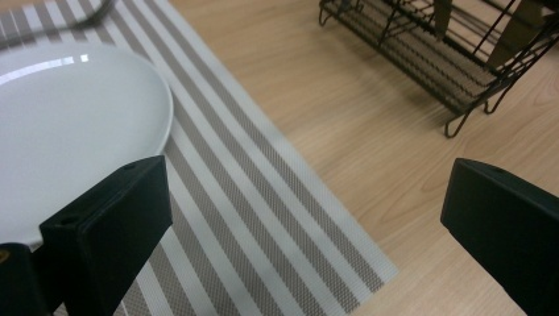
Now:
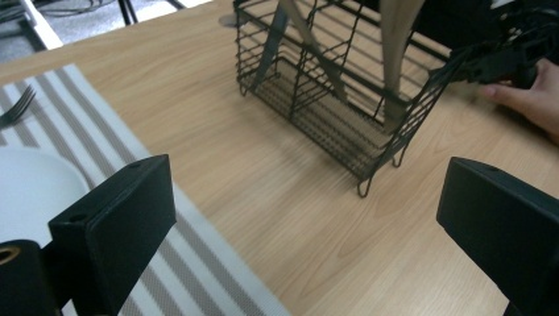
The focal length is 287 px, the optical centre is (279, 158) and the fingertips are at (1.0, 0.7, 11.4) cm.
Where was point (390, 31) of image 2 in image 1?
out of view
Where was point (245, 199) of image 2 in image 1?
[324, 122]
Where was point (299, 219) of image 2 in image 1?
[380, 149]
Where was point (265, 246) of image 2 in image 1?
[344, 169]
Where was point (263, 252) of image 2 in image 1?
[341, 174]
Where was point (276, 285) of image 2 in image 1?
[355, 206]
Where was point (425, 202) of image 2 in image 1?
[520, 152]
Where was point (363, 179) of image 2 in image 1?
[458, 116]
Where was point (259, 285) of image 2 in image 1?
[337, 204]
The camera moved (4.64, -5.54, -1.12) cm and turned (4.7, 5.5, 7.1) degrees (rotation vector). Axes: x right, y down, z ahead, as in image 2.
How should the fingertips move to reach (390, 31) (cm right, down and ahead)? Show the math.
In image 1: out of view, so can't triangulate
Depth: about 16.2 cm
Right of the camera = (x - centre x) * depth / focal length = (390 - 279) * 16.2 / 287 = 6.3 cm
Down from the camera = (y - centre y) * depth / focal length = (31 - 158) * 16.2 / 287 = -7.2 cm
Offset = (right, down, depth) - fingertips = (6.3, -7.2, 16.2) - (1.0, 0.7, 11.4) = (5.3, -7.9, 4.8) cm
Between the fingers? no
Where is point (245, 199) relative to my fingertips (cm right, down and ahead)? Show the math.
In image 1: (324, 122)
Lens distortion: small
Without the rotation = (324, 122) rotated by (-4.7, -5.5, -7.1) degrees = (293, 142)
Shift in y = 142 - 199 = -57 px
Pixels from centre = 142 - 158 = -16 px
Depth = (focal length * move down - pixels from centre * move ahead) / shift = (287 * (-5.54) - (-16) * (-1.12)) / (-57) = (-1589.98 - 17.92) / (-57) = -1607.9 / (-57) = 28.2 cm
Right of the camera = (x - centre x) * depth / focal length = (245 - 279) * 28.2 / 287 = -3.3 cm
Down from the camera = (y - centre y) * depth / focal length = (199 - 158) * 28.2 / 287 = 4.0 cm
Offset = (right, down, depth) - fingertips = (-3.3, 4.0, 28.2) - (1.0, 0.7, 11.4) = (-4.3, 3.3, 16.8) cm
Between the fingers? no
